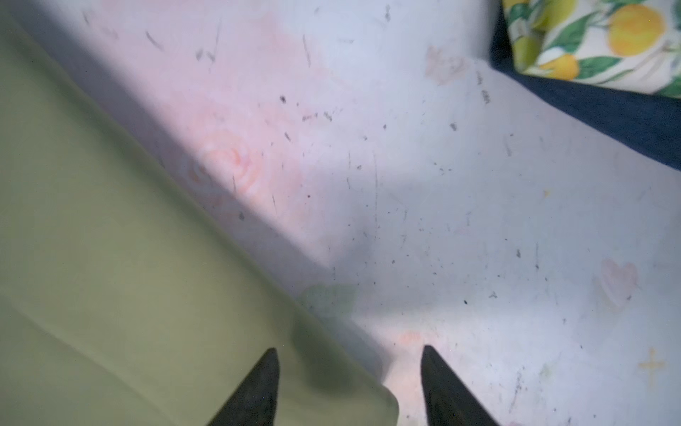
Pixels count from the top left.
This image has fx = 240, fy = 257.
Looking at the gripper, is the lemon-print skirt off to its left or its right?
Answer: Right.
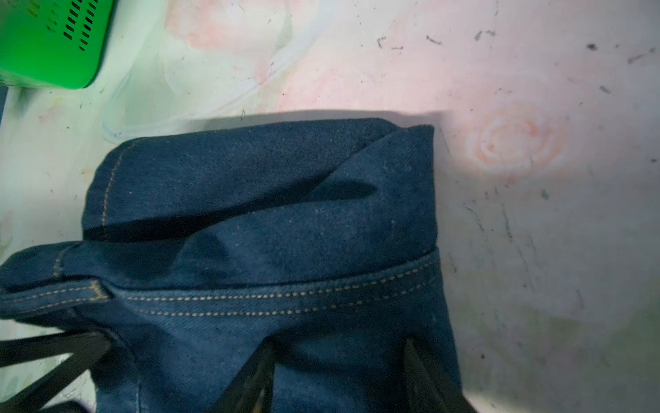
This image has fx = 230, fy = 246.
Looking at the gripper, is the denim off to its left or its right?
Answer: Left.
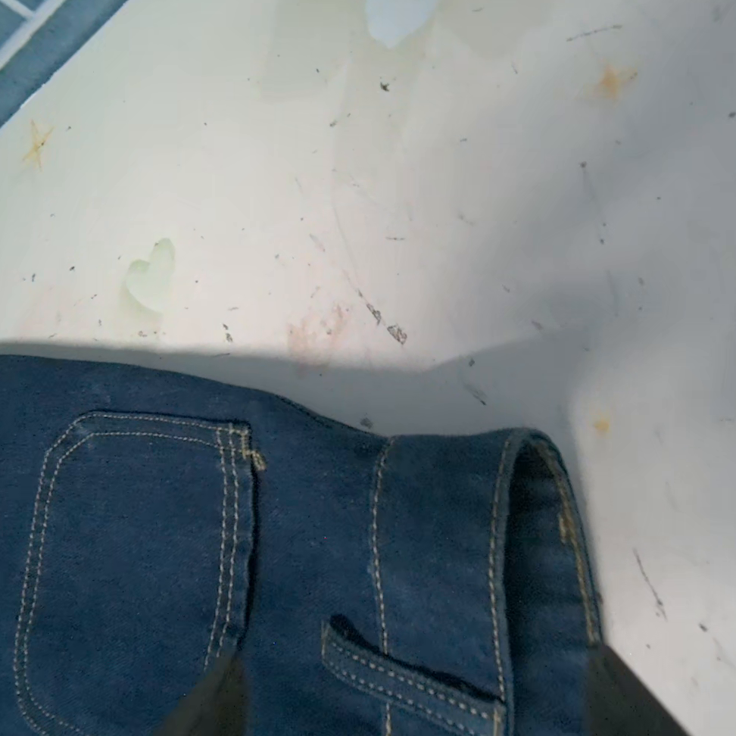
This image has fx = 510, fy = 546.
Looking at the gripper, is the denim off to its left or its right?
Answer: Left.
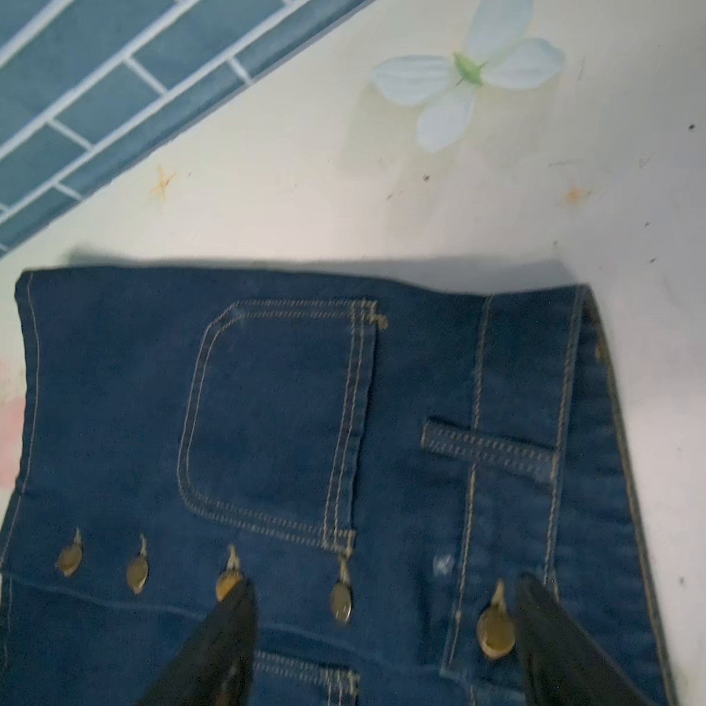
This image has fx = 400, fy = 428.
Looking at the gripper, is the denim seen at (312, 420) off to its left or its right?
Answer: Left.
